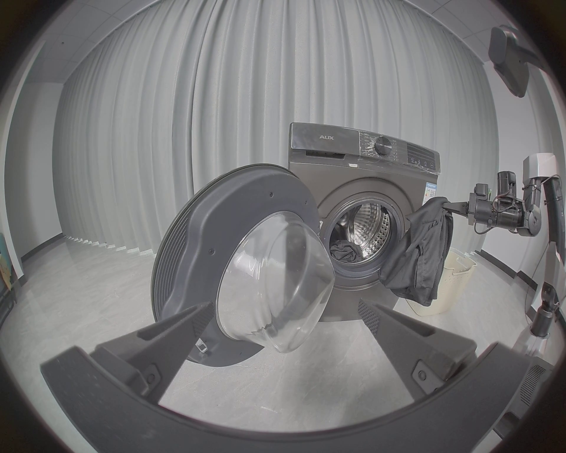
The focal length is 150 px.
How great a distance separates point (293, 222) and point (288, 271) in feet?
0.31

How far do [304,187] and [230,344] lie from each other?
0.35m

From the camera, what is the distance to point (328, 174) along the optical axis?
453mm

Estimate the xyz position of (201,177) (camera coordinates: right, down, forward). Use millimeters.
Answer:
(-543, -321, 935)

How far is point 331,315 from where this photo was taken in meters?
0.65

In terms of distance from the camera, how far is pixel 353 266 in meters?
0.63

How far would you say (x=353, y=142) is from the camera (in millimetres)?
411

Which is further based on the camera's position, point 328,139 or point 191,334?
point 328,139

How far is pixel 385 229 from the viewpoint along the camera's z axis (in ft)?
2.00

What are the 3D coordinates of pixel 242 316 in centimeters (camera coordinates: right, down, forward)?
(-6.1, 14.0, 21.0)

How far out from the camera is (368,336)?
582 mm

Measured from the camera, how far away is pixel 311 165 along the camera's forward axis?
0.45 m

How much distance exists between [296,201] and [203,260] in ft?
0.70

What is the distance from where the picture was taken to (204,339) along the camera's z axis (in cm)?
19.0

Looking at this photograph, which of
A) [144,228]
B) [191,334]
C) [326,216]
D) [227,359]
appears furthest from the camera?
[144,228]

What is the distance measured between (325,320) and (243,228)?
70.4cm

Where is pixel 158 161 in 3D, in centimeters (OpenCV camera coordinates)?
(-89.1, -45.7, 87.4)

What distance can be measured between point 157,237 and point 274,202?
4.449 feet

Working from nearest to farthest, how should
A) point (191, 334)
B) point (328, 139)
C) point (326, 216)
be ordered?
1. point (191, 334)
2. point (328, 139)
3. point (326, 216)

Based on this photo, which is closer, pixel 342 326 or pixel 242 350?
pixel 242 350

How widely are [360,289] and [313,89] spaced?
3.754 feet

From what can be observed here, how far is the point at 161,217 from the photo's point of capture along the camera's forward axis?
1031mm

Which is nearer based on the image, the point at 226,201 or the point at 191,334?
the point at 191,334
